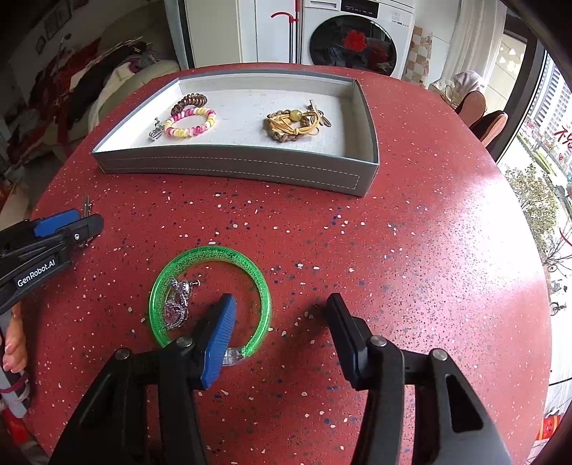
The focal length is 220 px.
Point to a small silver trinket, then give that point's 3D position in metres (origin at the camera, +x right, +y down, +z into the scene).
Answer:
(177, 304), at (-0.062, 0.036, 0.119)

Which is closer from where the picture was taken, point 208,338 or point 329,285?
point 208,338

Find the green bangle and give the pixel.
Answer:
(211, 297)

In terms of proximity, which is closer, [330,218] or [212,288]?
[212,288]

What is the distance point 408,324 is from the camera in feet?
0.386

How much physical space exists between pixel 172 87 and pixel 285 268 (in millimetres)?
347

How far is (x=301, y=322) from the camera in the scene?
12.2 centimetres

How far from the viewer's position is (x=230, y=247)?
146 mm

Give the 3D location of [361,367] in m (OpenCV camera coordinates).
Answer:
(0.029, 0.044, 0.066)

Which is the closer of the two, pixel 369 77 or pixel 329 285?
pixel 329 285

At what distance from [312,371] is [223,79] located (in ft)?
1.244

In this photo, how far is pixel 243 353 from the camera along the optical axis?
0.107 metres

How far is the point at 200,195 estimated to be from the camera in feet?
0.555

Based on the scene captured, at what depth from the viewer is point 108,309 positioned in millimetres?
121

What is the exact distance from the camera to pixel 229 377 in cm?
10.6

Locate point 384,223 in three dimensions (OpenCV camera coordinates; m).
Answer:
(0.080, -0.016, 0.155)

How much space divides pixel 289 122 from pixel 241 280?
17.0cm

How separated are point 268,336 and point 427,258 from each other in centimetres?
12.8

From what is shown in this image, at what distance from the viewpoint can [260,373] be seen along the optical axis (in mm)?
107
